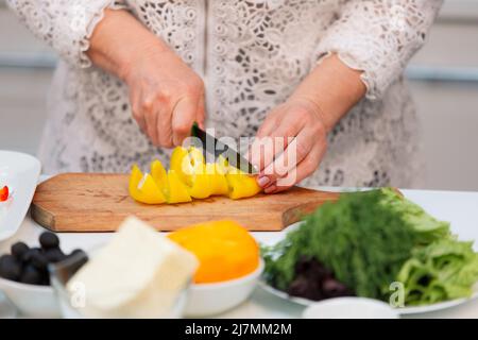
What's the white cheese block located at [134, 274]'s width? No need to be exact.
Answer: I'd say 11 centimetres.
4 centimetres of clearance, enough for the knife located at [220, 150]? (yes/no)
Answer: yes
What's your best estimate of how long the small white bowl located at [350, 309] is? No need to be exact.
Answer: It comes to about 9 centimetres.
Please determine how far apart the small white bowl located at [350, 309] and the whole yellow bell pepper located at [219, 250] are. No need to be exact.
Answer: Just about 15 centimetres.
What length does the whole yellow bell pepper located at [219, 250] have? No need to be exact.
Answer: I'd say 9 centimetres.
